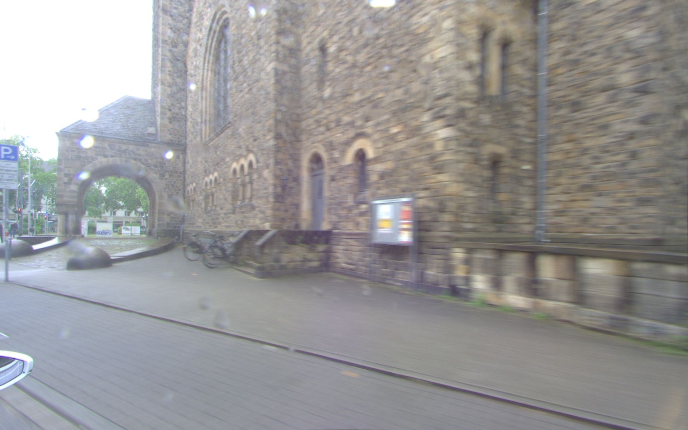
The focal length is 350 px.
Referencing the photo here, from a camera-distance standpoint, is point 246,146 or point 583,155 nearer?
point 583,155

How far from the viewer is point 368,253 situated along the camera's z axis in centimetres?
892

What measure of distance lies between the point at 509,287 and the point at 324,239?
5652mm

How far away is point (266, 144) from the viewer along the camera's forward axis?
40.7ft

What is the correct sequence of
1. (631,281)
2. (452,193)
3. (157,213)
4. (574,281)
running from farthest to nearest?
(157,213) > (452,193) > (574,281) > (631,281)

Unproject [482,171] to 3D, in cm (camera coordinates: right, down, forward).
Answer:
(296, -104, 751)

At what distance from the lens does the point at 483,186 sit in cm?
751

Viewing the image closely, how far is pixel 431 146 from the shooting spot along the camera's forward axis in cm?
741

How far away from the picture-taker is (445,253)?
22.7 feet

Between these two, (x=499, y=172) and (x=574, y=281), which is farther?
(x=499, y=172)

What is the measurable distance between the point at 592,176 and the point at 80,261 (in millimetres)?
15014

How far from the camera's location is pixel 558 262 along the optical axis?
5171mm

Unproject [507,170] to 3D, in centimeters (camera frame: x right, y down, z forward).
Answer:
(373, -112, 807)

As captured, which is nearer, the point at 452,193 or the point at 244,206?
the point at 452,193

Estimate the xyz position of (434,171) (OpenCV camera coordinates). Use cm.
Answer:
(188, -101, 739)

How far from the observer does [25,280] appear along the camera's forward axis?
9351mm

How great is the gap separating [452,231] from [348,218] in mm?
3531

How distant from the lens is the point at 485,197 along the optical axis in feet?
24.9

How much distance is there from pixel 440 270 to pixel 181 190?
22764mm

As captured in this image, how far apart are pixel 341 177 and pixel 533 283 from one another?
6.01 m

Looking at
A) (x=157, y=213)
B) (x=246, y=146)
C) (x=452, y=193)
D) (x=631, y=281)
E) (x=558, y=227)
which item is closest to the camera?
(x=631, y=281)

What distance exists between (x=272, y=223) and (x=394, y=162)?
17.1 ft

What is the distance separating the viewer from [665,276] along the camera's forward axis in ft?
13.7
